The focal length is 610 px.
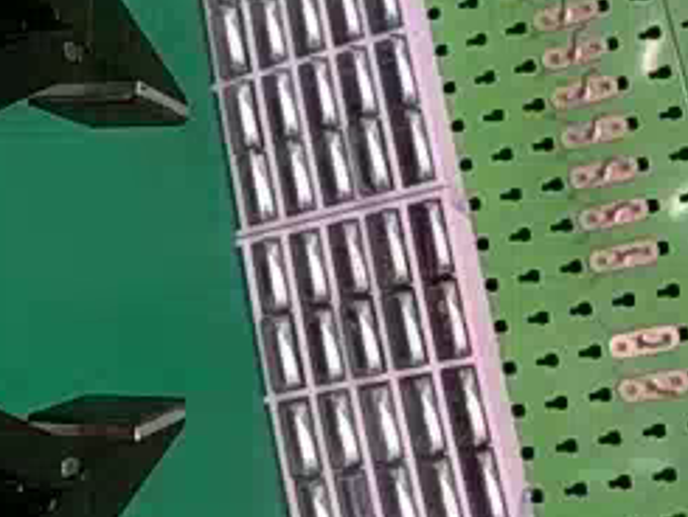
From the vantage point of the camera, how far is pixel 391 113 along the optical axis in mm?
600

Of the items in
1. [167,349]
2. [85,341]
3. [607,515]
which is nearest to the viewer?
[85,341]

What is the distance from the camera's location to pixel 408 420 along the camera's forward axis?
22.54 inches

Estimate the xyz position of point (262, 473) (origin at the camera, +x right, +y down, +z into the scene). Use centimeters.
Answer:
(-7.4, 20.4, 59.3)

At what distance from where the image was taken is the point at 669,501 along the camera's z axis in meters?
0.615

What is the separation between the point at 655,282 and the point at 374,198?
0.333 metres

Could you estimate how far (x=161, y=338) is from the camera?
0.507 meters

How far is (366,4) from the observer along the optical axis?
24.28 inches

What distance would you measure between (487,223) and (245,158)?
0.927 ft

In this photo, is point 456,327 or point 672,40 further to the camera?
point 672,40

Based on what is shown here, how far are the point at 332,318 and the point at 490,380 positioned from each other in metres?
0.167

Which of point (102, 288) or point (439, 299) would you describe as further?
point (439, 299)

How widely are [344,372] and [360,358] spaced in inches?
0.84

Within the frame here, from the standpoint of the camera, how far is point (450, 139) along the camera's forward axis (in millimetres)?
694

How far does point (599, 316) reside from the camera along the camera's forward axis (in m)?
0.657

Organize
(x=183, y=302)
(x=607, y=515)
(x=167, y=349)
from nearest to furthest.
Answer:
(x=167, y=349) → (x=183, y=302) → (x=607, y=515)

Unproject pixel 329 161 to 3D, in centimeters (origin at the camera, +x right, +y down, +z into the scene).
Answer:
(-1.1, -9.7, 62.2)

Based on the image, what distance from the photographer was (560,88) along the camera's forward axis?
690 millimetres

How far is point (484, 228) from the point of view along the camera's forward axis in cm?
71.0

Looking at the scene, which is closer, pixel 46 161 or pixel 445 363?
pixel 46 161

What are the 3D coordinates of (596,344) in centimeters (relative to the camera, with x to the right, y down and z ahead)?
(28.8, 9.8, 65.5)

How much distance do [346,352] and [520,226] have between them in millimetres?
262

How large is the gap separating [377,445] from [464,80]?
0.441 meters
